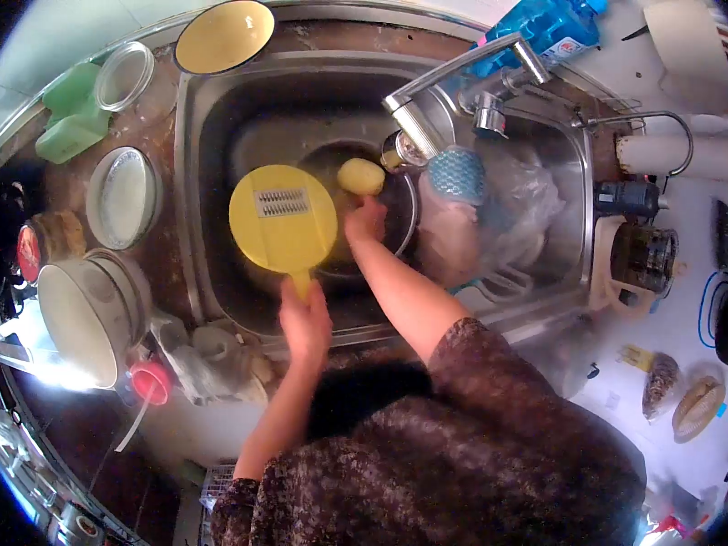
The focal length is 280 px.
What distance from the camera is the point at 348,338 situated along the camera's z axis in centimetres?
40.4

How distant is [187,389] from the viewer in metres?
0.31

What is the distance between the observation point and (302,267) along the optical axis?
0.37 m

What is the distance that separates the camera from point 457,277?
429 mm

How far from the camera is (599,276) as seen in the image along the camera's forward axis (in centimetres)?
48.3

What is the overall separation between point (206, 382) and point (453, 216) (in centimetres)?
42.2

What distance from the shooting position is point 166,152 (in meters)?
0.28

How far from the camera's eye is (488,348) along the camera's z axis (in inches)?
9.11

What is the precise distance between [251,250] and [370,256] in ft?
0.53

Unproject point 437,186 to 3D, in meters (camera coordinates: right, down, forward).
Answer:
(0.114, -0.133, 0.409)

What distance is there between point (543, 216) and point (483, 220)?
0.405ft

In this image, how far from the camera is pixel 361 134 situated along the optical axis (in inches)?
17.71

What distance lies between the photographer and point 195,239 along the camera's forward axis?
31.8 centimetres

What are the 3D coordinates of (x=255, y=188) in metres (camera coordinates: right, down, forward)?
(-0.152, -0.116, 0.359)

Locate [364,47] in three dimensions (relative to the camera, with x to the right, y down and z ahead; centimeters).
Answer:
(-0.2, -32.6, 30.9)

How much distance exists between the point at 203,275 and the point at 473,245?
0.40m
